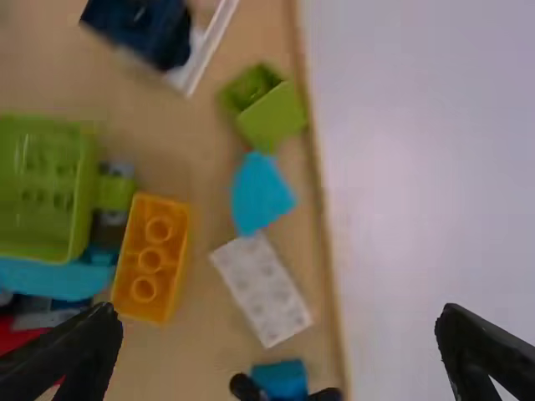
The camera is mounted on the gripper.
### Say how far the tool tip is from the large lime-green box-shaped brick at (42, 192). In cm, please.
About 13.2 centimetres

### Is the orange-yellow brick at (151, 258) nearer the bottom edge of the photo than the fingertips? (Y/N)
N

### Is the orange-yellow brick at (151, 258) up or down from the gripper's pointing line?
Down

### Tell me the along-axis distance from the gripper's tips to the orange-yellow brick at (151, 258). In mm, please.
About 69 millimetres

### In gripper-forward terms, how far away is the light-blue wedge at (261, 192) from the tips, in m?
About 0.078 metres

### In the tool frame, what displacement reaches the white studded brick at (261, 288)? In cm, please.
0.8 centimetres left; 5.4 centimetres down; 7.7 centimetres forward

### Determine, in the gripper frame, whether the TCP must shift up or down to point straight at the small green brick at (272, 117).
Up

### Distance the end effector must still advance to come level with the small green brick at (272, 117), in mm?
About 98 millimetres

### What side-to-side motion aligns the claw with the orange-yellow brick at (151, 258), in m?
0.064 metres left

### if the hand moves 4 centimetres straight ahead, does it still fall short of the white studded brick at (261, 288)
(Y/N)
Y

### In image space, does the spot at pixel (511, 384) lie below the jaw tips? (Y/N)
Y

